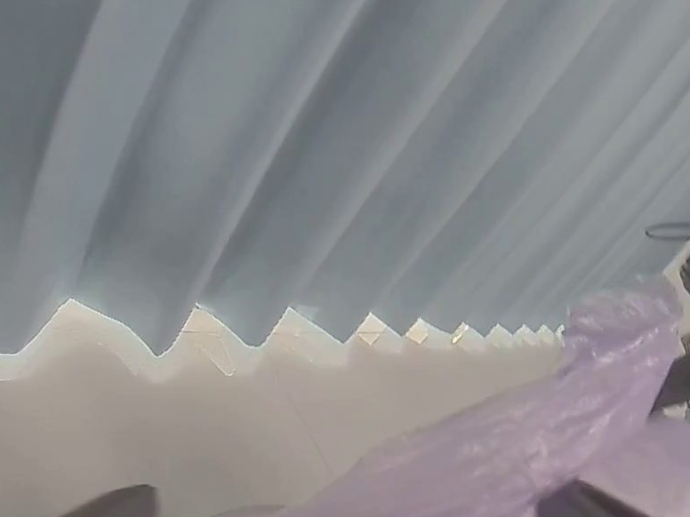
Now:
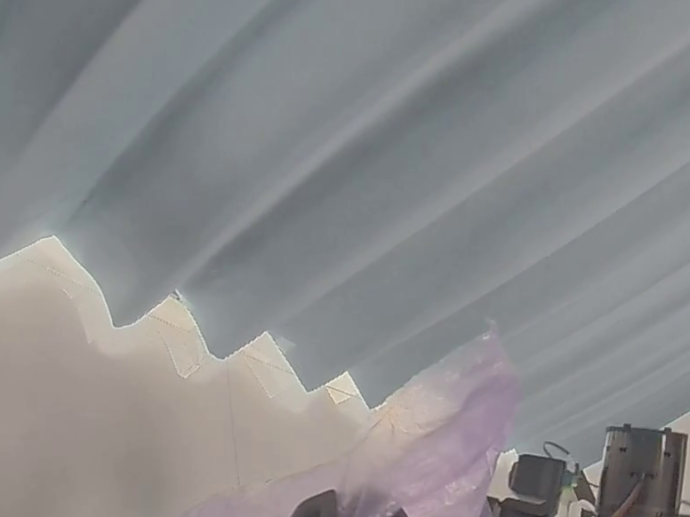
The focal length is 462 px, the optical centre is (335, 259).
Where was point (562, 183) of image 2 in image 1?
[499, 76]
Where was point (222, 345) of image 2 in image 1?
[255, 334]
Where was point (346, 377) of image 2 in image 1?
[371, 318]
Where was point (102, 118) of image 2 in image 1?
[78, 178]
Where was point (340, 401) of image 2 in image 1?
[373, 341]
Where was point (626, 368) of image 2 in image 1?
[619, 218]
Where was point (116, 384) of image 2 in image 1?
[178, 403]
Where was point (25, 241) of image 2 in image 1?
[48, 313]
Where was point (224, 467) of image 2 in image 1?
[299, 437]
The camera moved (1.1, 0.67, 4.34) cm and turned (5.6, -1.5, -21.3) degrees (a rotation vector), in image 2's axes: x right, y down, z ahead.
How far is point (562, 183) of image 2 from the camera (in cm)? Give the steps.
Same point in image 1: (499, 76)
Lens distortion: too large to triangulate
Depth by eye ≈ 61.6 cm
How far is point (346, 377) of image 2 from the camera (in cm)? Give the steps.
Same point in image 1: (371, 318)
Lens distortion: small
Without the rotation = (371, 318) rotated by (-5.6, 1.5, 21.3) degrees = (351, 375)
Disparity in x = 351 − 346 = 5 px, too small to triangulate
Depth by eye ≈ 98.7 cm
